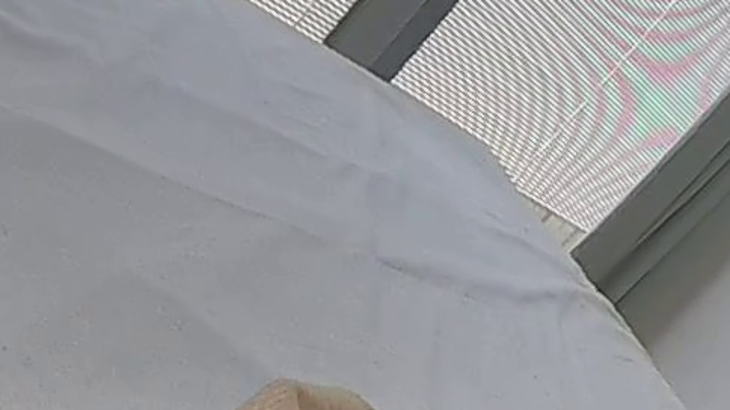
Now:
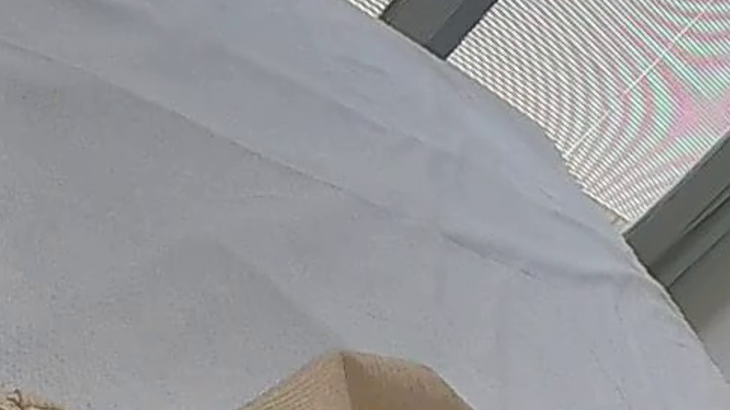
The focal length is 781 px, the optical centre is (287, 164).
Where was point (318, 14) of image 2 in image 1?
[258, 41]
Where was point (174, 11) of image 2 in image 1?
[108, 45]
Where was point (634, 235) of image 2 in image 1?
[586, 247]
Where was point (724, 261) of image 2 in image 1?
[682, 265]
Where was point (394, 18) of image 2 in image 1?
[338, 41]
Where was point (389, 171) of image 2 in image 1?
[325, 198]
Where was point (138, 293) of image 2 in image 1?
[59, 331]
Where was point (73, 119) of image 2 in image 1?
out of view
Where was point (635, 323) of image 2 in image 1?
[578, 339]
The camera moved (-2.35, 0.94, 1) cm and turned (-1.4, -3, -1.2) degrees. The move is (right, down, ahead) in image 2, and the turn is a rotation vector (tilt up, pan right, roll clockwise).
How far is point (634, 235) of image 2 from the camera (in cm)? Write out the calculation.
Same point in image 1: (586, 247)
Lens distortion: too large to triangulate
Depth: about 196.1 cm
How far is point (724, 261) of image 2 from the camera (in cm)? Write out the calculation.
Same point in image 1: (682, 265)
Lens distortion: too large to triangulate
Depth: about 194.7 cm
